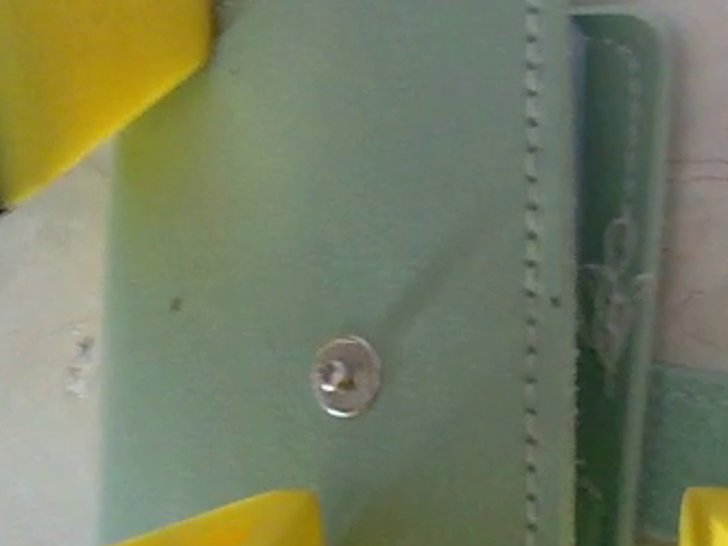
(1) depth of the grey-green card holder at pixel (361,208)
Report lengths in centimeters. Roughly is fine. Leave out the unit.
Solution: 10
(2) what is distance of pixel (433,492) to the camera
Report lengths in centimeters. Roughly is fine. Leave out the unit.
Solution: 10
(3) Tell me the distance from the viewpoint to pixel (597,368). Report lengths in centimeters. Roughly is fine. Leave out the unit.
Solution: 10
(4) Does pixel (27,186) fall at a range of less than 7 centimetres from the camera? (yes/no)
Solution: No
(5) Which has the larger depth value, pixel (145,520) or pixel (560,84)?
Solution: pixel (145,520)
(6) depth of pixel (499,160)
Report lengths in centimeters. Roughly is fine. Leave out the unit.
Solution: 9
